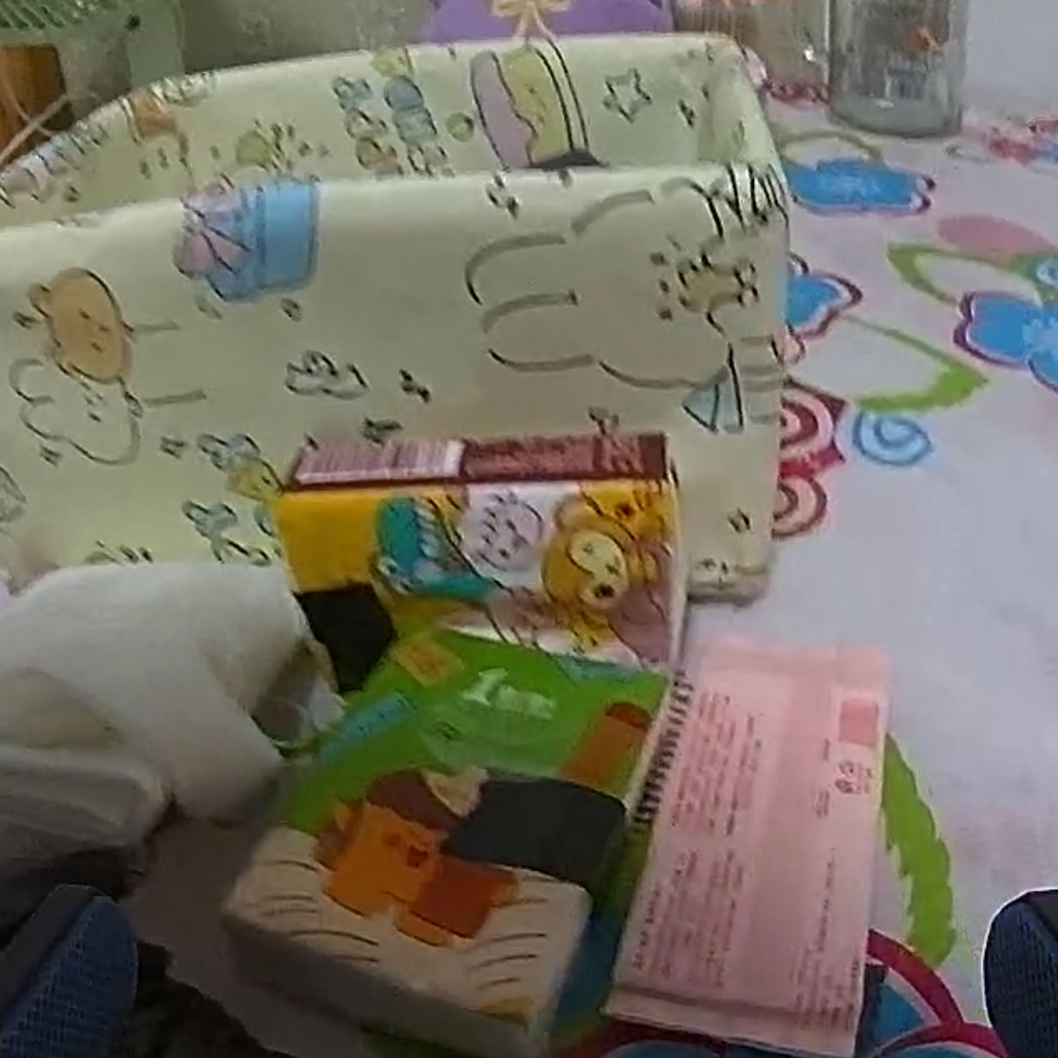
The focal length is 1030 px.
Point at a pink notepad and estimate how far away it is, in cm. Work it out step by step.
Position in the image: (765, 828)
Edge pixels: (651, 827), (877, 858)
Size in the image = √((877 - 651)² + (858 - 827)²) = 228 px
Actual size ≈ 3.9 cm
Distance from the camera = focal length · actual size / size in the image = 1030 · 3.9 / 228 = 17.6 cm
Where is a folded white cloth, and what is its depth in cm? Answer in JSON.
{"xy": [67, 696], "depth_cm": 14.9}
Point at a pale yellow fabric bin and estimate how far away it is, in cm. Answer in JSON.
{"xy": [366, 327], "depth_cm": 18.5}
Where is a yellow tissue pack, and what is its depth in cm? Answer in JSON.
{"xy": [498, 546], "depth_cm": 18.4}
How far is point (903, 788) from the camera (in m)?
0.18
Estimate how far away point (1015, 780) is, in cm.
18.3
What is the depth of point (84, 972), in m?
0.09
